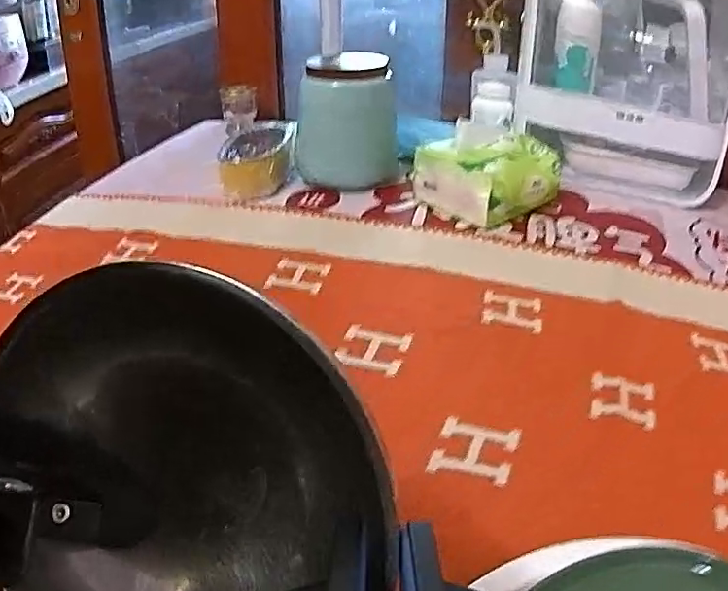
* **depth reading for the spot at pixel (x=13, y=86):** 1317 mm
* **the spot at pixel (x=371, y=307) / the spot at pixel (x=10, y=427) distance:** 327 mm
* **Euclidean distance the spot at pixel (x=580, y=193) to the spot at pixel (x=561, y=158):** 47 mm
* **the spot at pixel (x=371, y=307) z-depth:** 445 mm
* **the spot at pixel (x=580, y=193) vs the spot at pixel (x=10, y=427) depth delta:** 517 mm
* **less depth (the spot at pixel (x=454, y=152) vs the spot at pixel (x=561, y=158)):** the spot at pixel (x=454, y=152)
